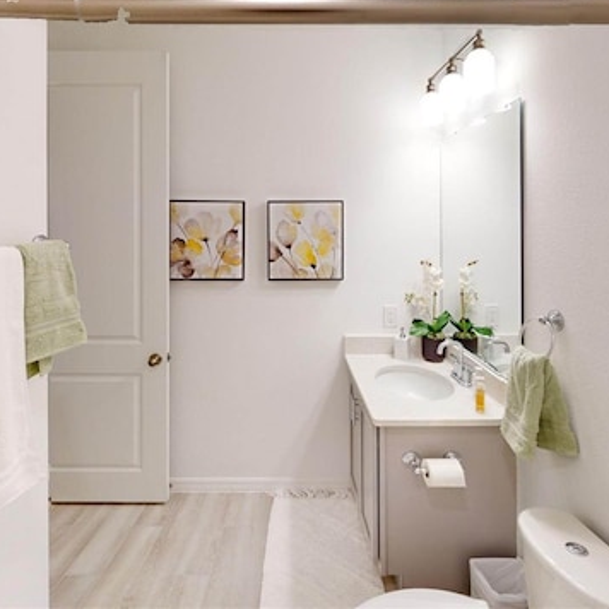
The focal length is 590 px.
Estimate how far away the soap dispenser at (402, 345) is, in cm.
318.8
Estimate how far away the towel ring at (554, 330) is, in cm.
187.9
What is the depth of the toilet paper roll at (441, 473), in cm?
196.4
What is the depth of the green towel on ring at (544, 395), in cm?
179.5
